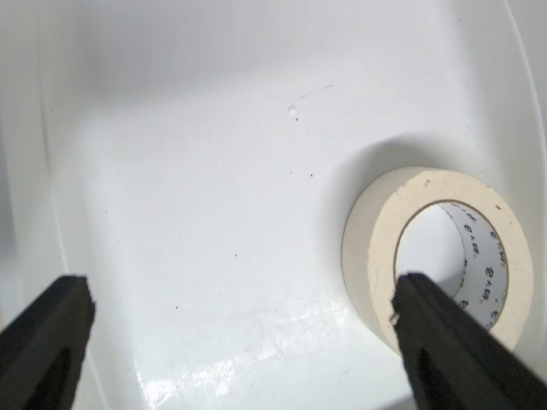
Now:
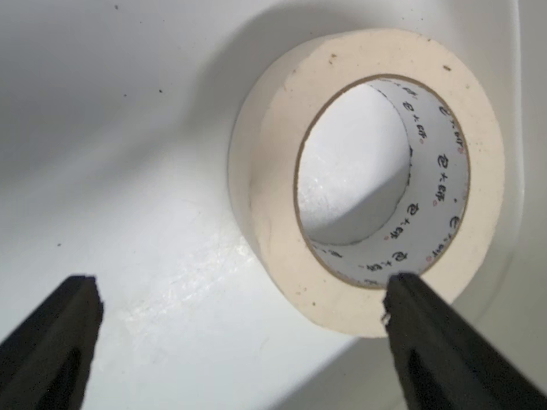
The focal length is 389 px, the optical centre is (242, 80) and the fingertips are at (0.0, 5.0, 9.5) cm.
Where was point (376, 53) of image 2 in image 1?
[454, 186]
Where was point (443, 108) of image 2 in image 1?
[493, 233]
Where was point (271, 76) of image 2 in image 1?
[384, 184]
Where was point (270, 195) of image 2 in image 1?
[379, 256]
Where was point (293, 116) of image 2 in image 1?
[399, 211]
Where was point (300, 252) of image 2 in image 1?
[390, 305]
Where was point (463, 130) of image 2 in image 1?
[506, 252]
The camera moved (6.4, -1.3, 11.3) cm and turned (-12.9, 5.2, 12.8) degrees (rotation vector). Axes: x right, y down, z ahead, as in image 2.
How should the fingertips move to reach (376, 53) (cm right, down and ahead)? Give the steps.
Same point in image 1: (454, 186)
Lens distortion: small
With the camera's turn undone = (454, 186) rotated by (12.9, -5.2, -12.8) degrees = (414, 52)
Parallax in x = 414 - 376 = 38 px
Pixels from centre = 414 - 242 = 172 px
Depth = (focal length * move right - pixels from centre * move ahead) / parallax = (389 * 6.4 - 172 * 11.3) / 38 = (2489.6 - 1943.6) / 38 = 546 / 38 = 14.4 cm
Right of the camera = (x - centre x) * depth / focal length = (376 - 242) * 14.4 / 389 = 5.0 cm
Down from the camera = (y - centre y) * depth / focal length = (53 - 80) * 14.4 / 389 = -1.0 cm
Offset = (right, down, depth) - fingertips = (5.0, -1.0, 14.4) - (0.0, 5.0, 9.5) = (5.0, -6.0, 4.9) cm
Between the fingers? no
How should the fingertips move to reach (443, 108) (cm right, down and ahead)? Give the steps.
Same point in image 1: (493, 233)
Lens distortion: small, but non-square pixels can throw off triangulation
Depth: about 15.7 cm
Right of the camera = (x - centre x) * depth / focal length = (443 - 242) * 15.7 / 389 = 8.1 cm
Down from the camera = (y - centre y) * depth / focal length = (108 - 80) * 15.7 / 389 = 1.1 cm
Offset = (right, down, depth) - fingertips = (8.1, 1.1, 15.7) - (0.0, 5.0, 9.5) = (8.1, -3.9, 6.2) cm
Between the fingers? no
